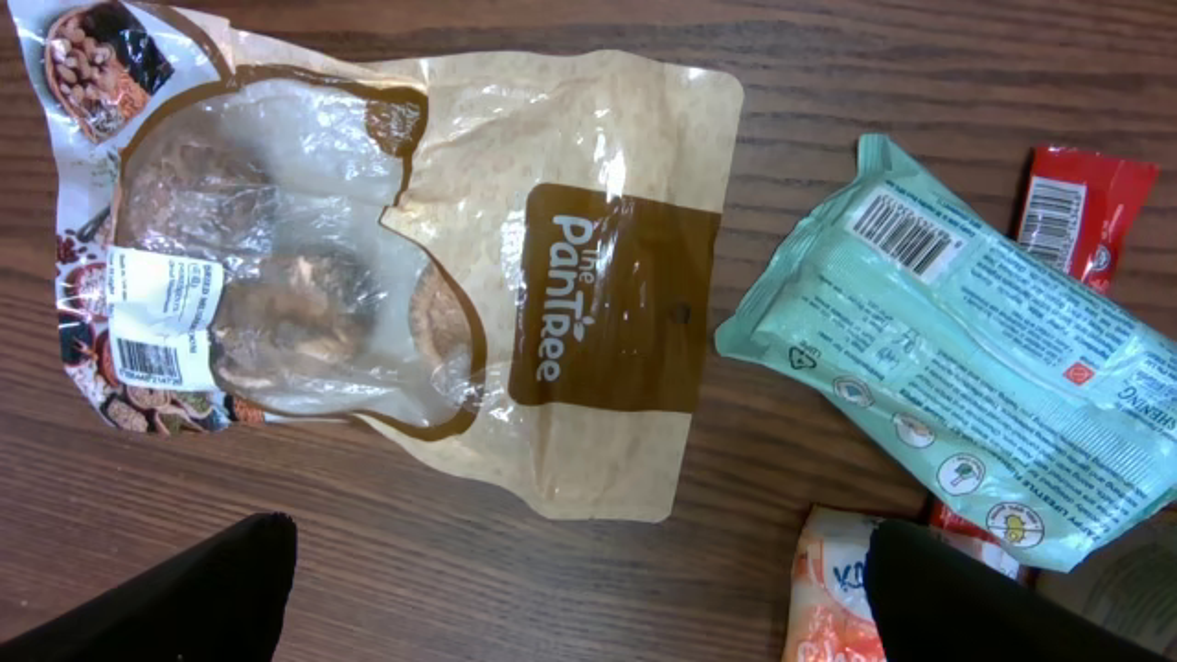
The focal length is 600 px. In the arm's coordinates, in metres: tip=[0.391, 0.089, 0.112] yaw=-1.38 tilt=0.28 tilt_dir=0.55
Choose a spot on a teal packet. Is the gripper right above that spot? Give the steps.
Teal packet: pixel (990, 368)
Going straight down, the gripper lands at: (617, 383)
Offset right in the image ≈ 0.106 m
Offset up in the image ≈ 0.011 m
Image right, in the arm's axes = (cos(yaw), sin(yaw)) = (cos(-1.38), sin(-1.38)) = (0.190, -0.982)
Image up, in the arm's axes = (-sin(yaw), cos(yaw)) = (0.982, 0.190)
Move = offset right × image right + offset up × image up = 0.106 × (0.190, -0.982) + 0.011 × (0.982, 0.190) = (0.031, -0.102) m
Goal = tip + move = (0.391, 0.089) + (0.031, -0.102) = (0.422, -0.013) m
Length of the move = √(0.031² + (-0.102)²) = 0.107 m
Lined up (within 0.02 m)? 0.107 ≥ 0.02, so no
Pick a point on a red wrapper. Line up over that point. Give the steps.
Red wrapper: pixel (1089, 186)
Going straight down, the gripper lands at: (617, 383)
Offset right in the image ≈ 0.141 m
Offset up in the image ≈ 0.062 m
Image right, in the arm's axes = (cos(yaw), sin(yaw)) = (cos(-1.38), sin(-1.38)) = (0.190, -0.982)
Image up, in the arm's axes = (-sin(yaw), cos(yaw)) = (0.982, 0.190)
Move = offset right × image right + offset up × image up = 0.141 × (0.190, -0.982) + 0.062 × (0.982, 0.190) = (0.088, -0.127) m
Goal = tip + move = (0.391, 0.089) + (0.088, -0.127) = (0.479, -0.038) m
Length of the move = √(0.088² + (-0.127)²) = 0.155 m
Lined up already (within 0.02 m)? 0.155 ≥ 0.02, so no
